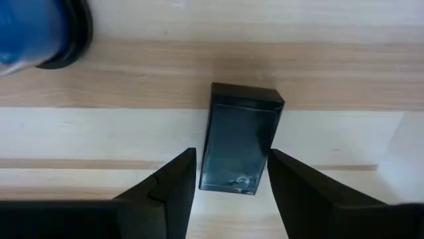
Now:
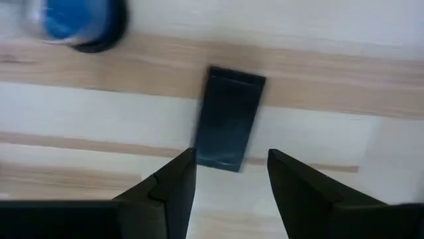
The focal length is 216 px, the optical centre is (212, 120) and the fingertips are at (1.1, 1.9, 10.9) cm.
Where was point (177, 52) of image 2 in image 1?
[160, 57]
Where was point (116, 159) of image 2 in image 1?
[111, 176]
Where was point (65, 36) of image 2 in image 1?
[10, 64]
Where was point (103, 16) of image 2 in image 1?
[56, 23]
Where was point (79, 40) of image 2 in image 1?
[32, 63]
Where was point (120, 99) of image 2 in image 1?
[101, 115]
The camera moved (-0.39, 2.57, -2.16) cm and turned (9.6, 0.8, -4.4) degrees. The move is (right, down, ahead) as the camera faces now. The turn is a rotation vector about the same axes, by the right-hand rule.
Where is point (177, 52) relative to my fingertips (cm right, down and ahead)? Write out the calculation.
Match in image 1: (160, 57)
Lens distortion: small
Corrected for the turn = (160, 57) rotated by (-9.6, -0.8, 4.4) degrees = (162, 91)
Shift in y = 91 − 52 = 39 px
Pixels from centre = 91 − 120 = -29 px
Depth = (focal length × move down − pixels from centre × move ahead) / shift = (216 × 2.57 − (-29) × (-2.16)) / 39 = (555.12 − 62.64) / 39 = 492.48 / 39 = 12.6 cm
Right of the camera = (x − centre x) × depth / focal length = (177 − 212) × 12.6 / 216 = -2.0 cm
Down from the camera = (y − centre y) × depth / focal length = (52 − 120) × 12.6 / 216 = -4.0 cm
Offset = (right, down, depth) − fingertips = (-2.0, -4.0, 12.6) − (1.1, 1.9, 10.9) = (-3.1, -5.9, 1.7) cm
Between the fingers? no
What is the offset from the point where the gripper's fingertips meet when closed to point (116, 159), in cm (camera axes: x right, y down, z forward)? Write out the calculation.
Match in image 1: (111, 176)
Lens distortion: small
Corrected for the turn = (111, 176) rotated by (-9.6, -0.8, 4.4) degrees = (96, 208)
Shift in y = 208 − 159 = 49 px
Pixels from centre = 208 − 120 = 88 px
Depth = (focal length × move down − pixels from centre × move ahead) / shift = (216 × 2.57 − 88 × (-2.16)) / 49 = (555.12 − (-190.08)) / 49 = 745.2 / 49 = 15.2 cm
Right of the camera = (x − centre x) × depth / focal length = (116 − 212) × 15.2 / 216 = -6.8 cm
Down from the camera = (y − centre y) × depth / focal length = (159 − 120) × 15.2 / 216 = 2.7 cm
Offset = (right, down, depth) − fingertips = (-6.8, 2.7, 15.2) − (1.1, 1.9, 10.9) = (-7.9, 0.8, 4.3) cm
Between the fingers? no
